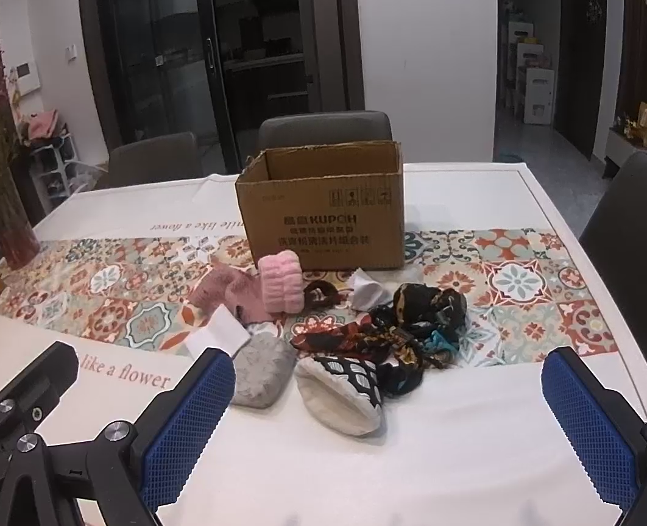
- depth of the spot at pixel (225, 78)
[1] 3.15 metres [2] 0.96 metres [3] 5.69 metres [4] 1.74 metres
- [4] 1.74 metres
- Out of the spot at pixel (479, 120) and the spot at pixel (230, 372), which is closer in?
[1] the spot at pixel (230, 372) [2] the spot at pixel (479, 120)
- [1] the spot at pixel (230, 372)
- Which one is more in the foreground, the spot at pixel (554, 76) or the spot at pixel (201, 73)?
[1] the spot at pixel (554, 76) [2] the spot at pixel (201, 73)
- [2] the spot at pixel (201, 73)
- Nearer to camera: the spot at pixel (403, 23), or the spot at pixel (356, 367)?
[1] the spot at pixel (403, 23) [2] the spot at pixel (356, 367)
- [2] the spot at pixel (356, 367)
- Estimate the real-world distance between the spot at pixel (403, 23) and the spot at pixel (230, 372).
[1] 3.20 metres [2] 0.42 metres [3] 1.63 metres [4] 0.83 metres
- [3] 1.63 metres
